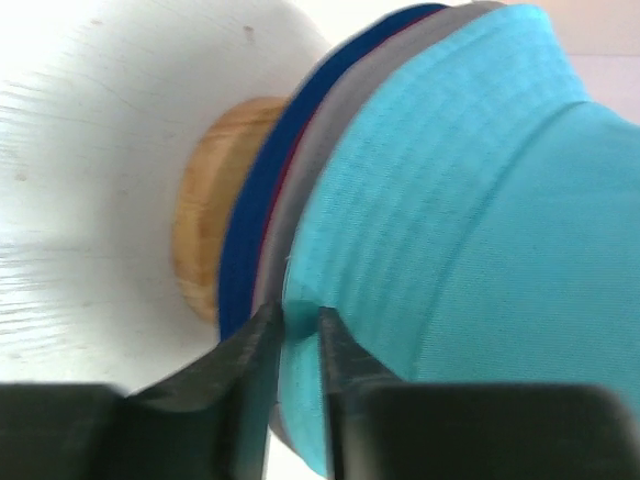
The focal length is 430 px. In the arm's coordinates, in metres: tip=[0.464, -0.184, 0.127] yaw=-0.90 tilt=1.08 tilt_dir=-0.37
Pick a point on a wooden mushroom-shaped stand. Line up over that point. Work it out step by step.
Wooden mushroom-shaped stand: at (223, 158)
Going straight down, the gripper lands at: (241, 297)
Offset right in the image ~ 0.058 m (measured in the arm's xy plane; from this camera angle, the point appears left of the landing spot)
Offset up in the image ~ 0.037 m
Image right, in the arm's axes = (cos(yaw), sin(yaw)) = (cos(-0.90), sin(-0.90)) = (0.622, -0.783)
Image up, in the arm's axes = (-sin(yaw), cos(yaw)) = (0.783, 0.622)
Move = offset right * image right + offset up * image up = 0.058 * (0.622, -0.783) + 0.037 * (0.783, 0.622) = (0.065, -0.022) m
Goal = tip + move = (0.464, -0.184) + (0.065, -0.022) = (0.529, -0.206) m
Distance to move = sqrt(0.065**2 + (-0.022)**2) = 0.069 m
Lined up before the move (within 0.02 m)? 0.069 >= 0.02, so no
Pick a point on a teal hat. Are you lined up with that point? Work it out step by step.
Teal hat: at (483, 233)
Going straight down, the gripper lands at: (241, 297)
Offset right in the image ~ 0.036 m
Offset up in the image ~ 0.029 m
Image right, in the arm's axes = (cos(yaw), sin(yaw)) = (cos(-0.90), sin(-0.90)) = (0.622, -0.783)
Image up, in the arm's axes = (-sin(yaw), cos(yaw)) = (0.783, 0.622)
Move = offset right * image right + offset up * image up = 0.036 * (0.622, -0.783) + 0.029 * (0.783, 0.622) = (0.045, -0.010) m
Goal = tip + move = (0.464, -0.184) + (0.045, -0.010) = (0.509, -0.194) m
Distance to move = sqrt(0.045**2 + (-0.010)**2) = 0.046 m
Lined up (within 0.02 m)? 0.046 >= 0.02, so no
